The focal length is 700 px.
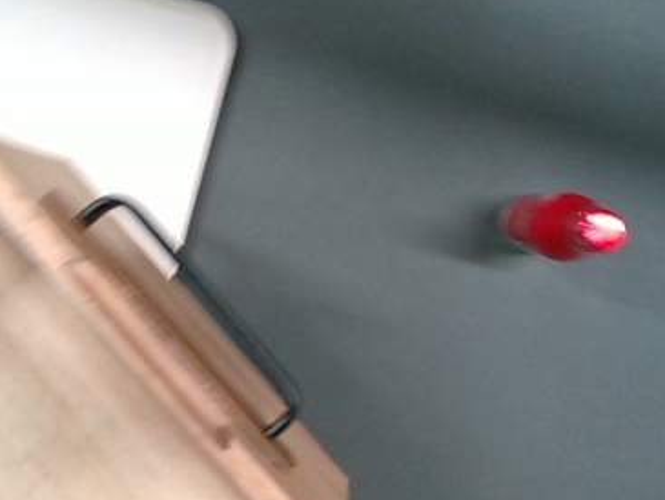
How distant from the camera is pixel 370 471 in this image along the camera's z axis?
0.659m

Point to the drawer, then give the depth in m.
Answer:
[15, 475], 0.451 m

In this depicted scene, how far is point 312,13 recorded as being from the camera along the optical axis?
640mm

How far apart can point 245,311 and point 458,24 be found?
31.8 cm

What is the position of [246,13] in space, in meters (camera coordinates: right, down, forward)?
(-0.077, -0.209, 0.641)

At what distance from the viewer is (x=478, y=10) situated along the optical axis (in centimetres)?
63.8

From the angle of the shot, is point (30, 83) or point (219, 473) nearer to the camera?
point (219, 473)

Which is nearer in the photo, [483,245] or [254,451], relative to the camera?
[254,451]

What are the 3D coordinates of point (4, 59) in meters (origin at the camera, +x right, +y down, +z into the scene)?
(-0.302, -0.174, 0.645)

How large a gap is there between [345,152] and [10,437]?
0.367m

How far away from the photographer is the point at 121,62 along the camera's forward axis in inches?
25.34

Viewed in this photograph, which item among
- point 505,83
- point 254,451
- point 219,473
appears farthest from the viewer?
point 505,83

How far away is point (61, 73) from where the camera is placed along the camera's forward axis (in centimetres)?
64.5

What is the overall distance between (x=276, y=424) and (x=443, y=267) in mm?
298

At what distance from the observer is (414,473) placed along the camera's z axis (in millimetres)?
659

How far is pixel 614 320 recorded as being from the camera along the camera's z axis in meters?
0.649

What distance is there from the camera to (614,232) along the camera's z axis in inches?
18.13

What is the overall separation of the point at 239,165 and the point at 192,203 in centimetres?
5.6
